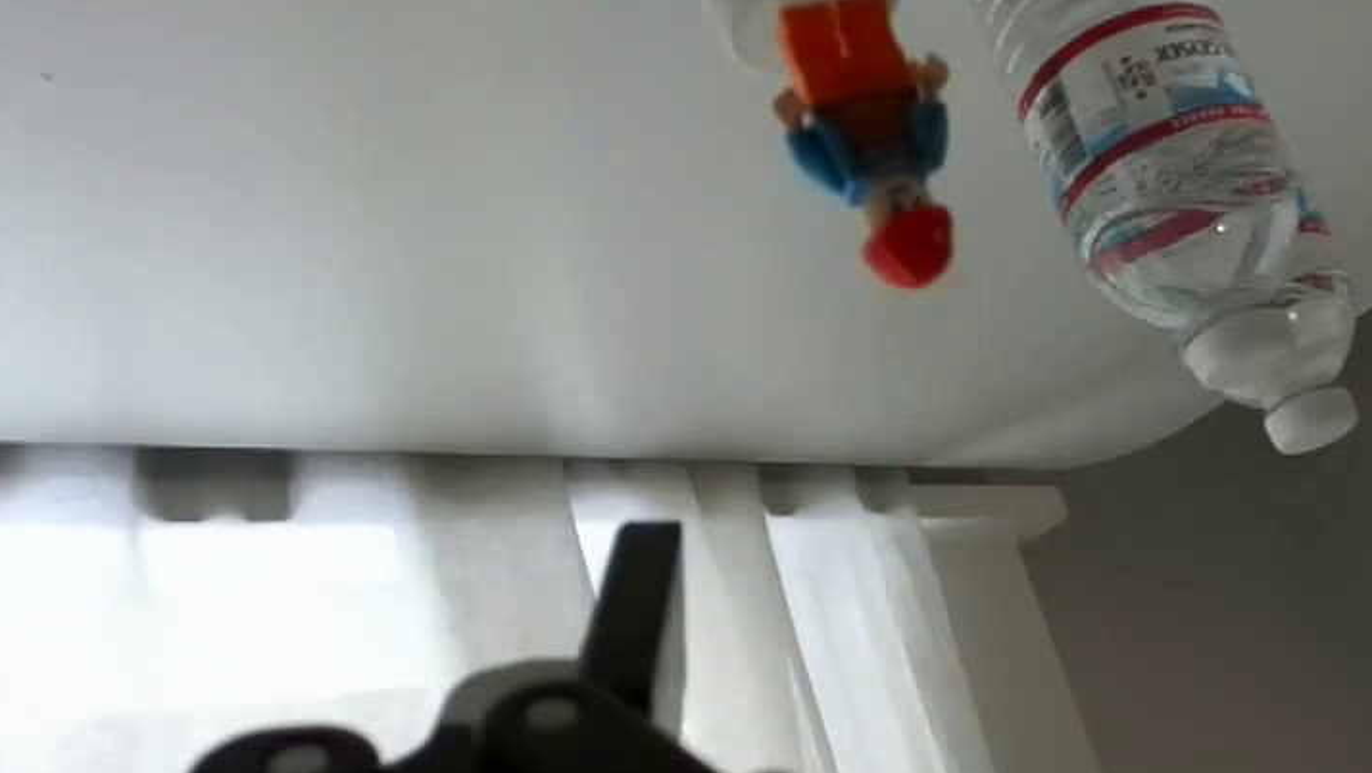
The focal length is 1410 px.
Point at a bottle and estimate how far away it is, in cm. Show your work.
Location: (1200, 235)
Opposite edges: (1044, 169), (1243, 68)
Size in pixels = √((1243 − 1044)² + (169 − 68)²) = 223 px
Actual size ≈ 5.9 cm
Distance from the camera = focal length × actual size / size in pixels = 1410 × 5.9 / 223 = 37.3 cm
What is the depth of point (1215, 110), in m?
0.38
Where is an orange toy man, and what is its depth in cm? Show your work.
Location: (857, 110)
Opposite edges: (787, 143), (949, 138)
Size in pixels = √((949 − 787)² + (143 − 138)²) = 162 px
Actual size ≈ 2.2 cm
Distance from the camera = focal length × actual size / size in pixels = 1410 × 2.2 / 162 = 19.1 cm
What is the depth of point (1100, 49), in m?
0.39
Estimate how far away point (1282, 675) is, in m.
1.12
